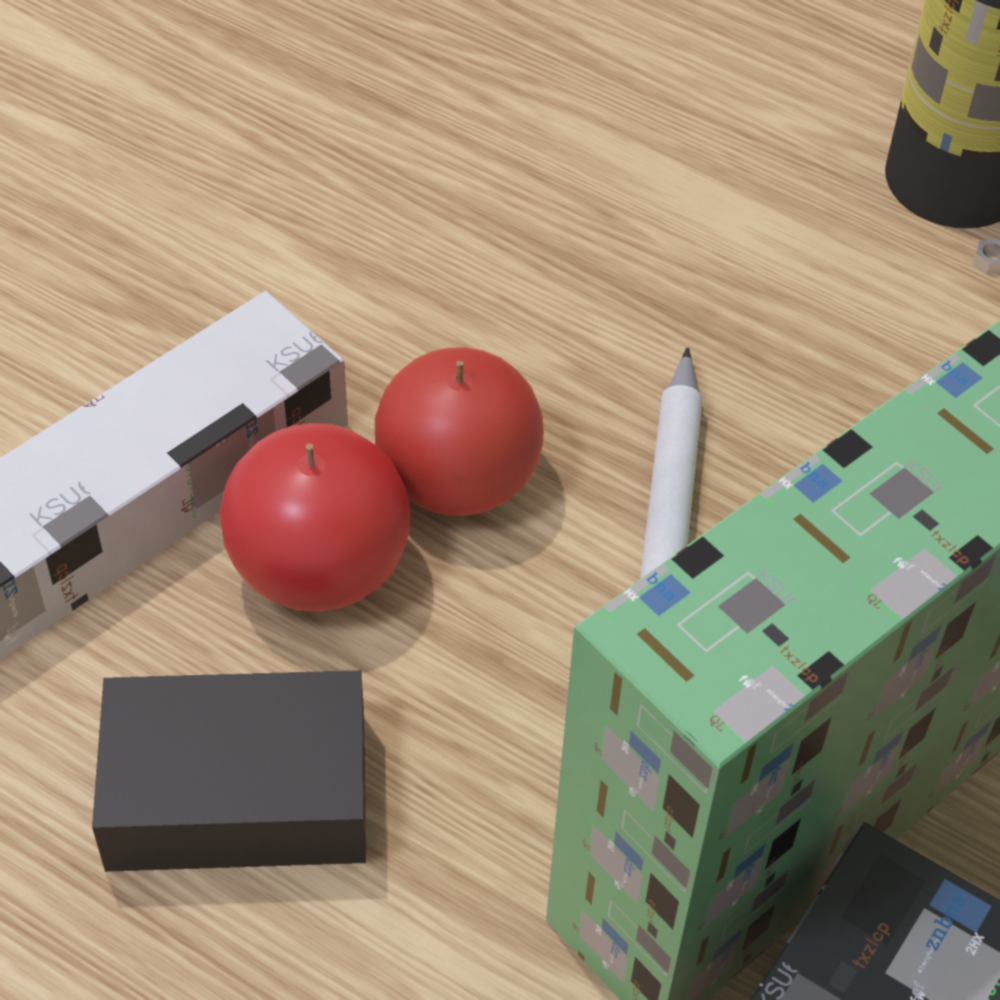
please estimate depth for the nut near x=985, y=261
Measure in mm. Answer in JSON.
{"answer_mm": 844}
What's the depth of the point at x=281, y=791 in this frame? Measure in mm. Answer in JSON.
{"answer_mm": 665}
What's the z-distance of the marker near x=673, y=468 from the camera? Measure in mm. Answer in JSON.
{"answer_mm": 766}
Checking: how far is the block near x=231, y=771 from my camera right now? Measure in mm. Answer in JSON.
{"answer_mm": 669}
Compute the depth of the point at x=854, y=570 in camera coordinates. Measure in mm. Answer in JSON.
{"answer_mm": 543}
Give me the range from the camera to the point at x=878, y=398. Measure in mm. Answer in JSON.
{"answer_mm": 808}
How far from the camera would you say the point at x=10, y=596 is? Measure in mm. Answer in JSON.
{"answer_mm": 707}
How much distance separates the camera from the point at x=985, y=816? Measure in mm. Answer in JSON.
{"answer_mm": 701}
